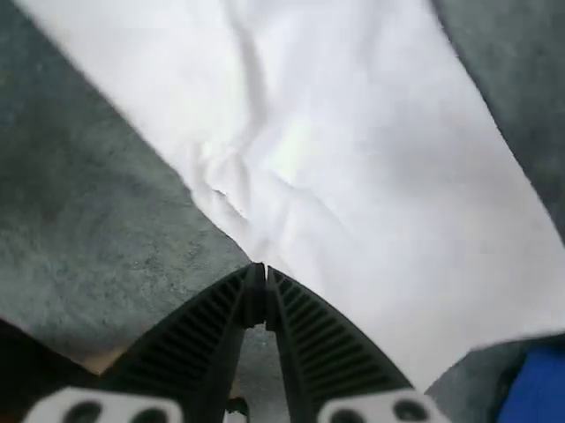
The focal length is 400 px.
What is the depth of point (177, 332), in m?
0.097
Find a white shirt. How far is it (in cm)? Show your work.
Location: (371, 176)
Edges: (220, 228), (442, 30)
Apparent span = sqrt((442 - 220)^2 + (228 - 30)^2) = 297 px
Actual span ≈ 15.0 cm
Depth = focal length * actual span / apparent span = 400 * 15.0 / 297 = 20.2 cm
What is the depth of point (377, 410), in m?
0.073
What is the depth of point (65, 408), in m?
0.070
